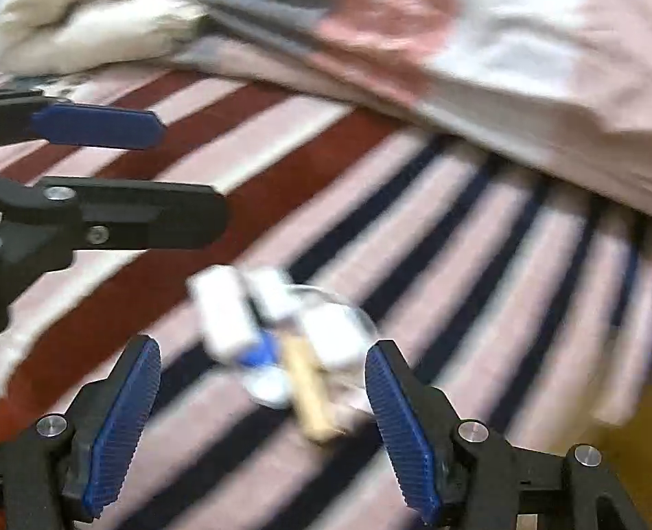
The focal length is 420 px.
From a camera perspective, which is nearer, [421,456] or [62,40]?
[421,456]

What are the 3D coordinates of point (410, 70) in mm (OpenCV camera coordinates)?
(106, -224, 453)

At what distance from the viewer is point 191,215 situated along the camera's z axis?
125mm

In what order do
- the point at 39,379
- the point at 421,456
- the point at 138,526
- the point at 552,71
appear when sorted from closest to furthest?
1. the point at 421,456
2. the point at 138,526
3. the point at 39,379
4. the point at 552,71

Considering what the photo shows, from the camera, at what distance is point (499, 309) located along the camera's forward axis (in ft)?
1.135

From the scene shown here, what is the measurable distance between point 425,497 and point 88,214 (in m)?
0.108

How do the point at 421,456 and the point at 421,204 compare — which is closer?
the point at 421,456

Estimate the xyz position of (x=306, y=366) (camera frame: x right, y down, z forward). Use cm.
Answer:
(-1.2, 7.1, 29.0)

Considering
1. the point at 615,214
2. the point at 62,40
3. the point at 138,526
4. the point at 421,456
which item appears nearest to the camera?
the point at 421,456

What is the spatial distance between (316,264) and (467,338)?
0.144 meters

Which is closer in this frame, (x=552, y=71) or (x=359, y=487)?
(x=359, y=487)

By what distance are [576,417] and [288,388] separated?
0.234 meters

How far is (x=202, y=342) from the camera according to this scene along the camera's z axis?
12.39 inches

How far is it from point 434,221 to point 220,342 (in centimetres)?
23.6

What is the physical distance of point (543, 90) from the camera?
378 mm

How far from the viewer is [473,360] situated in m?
0.316

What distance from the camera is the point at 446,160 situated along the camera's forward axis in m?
0.468

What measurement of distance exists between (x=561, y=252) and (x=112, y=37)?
26.51 inches

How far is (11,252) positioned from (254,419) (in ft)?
0.770

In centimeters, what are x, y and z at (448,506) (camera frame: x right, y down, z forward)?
(2.5, 4.6, 6.9)

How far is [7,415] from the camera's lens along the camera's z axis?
0.847 ft

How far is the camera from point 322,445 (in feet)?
0.896

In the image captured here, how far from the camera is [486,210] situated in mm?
422
